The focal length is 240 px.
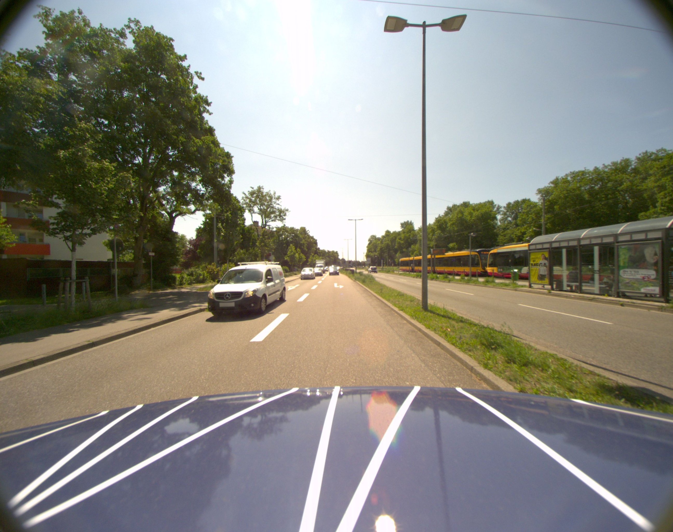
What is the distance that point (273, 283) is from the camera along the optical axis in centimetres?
970

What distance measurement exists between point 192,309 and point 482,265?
29.6 meters

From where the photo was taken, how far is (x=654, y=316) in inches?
293

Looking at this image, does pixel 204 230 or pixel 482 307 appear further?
pixel 204 230

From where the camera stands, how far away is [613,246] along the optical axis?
30.7ft

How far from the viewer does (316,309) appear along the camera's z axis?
9406 mm

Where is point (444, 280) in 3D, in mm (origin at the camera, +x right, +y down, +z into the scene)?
(10392, 1129, 23042)

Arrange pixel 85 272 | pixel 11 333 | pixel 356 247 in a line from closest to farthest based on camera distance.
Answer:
pixel 11 333
pixel 85 272
pixel 356 247

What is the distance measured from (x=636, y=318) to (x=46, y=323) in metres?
17.3

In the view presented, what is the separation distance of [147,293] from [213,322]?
11501 mm

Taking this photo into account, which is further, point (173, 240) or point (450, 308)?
point (173, 240)

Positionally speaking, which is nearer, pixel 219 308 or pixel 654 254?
pixel 219 308

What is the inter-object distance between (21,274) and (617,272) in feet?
94.0

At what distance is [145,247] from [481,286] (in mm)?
25053

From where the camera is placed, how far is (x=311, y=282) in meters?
25.2

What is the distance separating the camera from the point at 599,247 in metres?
11.3

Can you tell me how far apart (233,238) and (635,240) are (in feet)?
71.2

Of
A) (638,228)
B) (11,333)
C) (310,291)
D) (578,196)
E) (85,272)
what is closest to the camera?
(11,333)

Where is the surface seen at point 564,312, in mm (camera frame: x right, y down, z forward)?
(7704, 1498, 8045)

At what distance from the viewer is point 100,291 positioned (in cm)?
1703

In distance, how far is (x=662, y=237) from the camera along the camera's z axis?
796 centimetres

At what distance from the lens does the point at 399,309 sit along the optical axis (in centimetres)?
801

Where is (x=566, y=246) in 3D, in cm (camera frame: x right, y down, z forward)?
(1087, -104, 1123)
